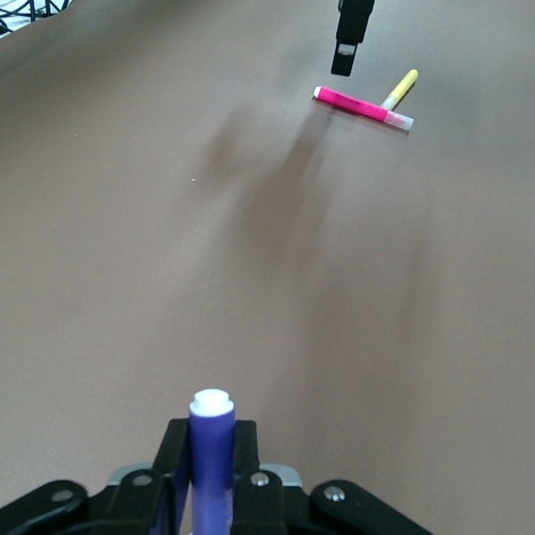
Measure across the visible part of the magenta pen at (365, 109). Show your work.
Actual size ≈ 12.9 cm
Edges: (314, 92), (411, 125)
Size in pixels = √((411 - 314)² + (125 - 92)²) = 102 px
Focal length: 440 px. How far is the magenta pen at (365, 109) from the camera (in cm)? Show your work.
Depth = focal length · actual size / size in pixels = 440 · 12.9 / 102 = 55.6 cm
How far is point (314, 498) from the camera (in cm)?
10.9
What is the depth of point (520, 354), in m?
0.39
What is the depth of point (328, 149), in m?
0.50
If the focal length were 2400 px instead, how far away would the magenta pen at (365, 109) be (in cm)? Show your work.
Depth = focal length · actual size / size in pixels = 2400 · 12.9 / 102 = 303.5 cm
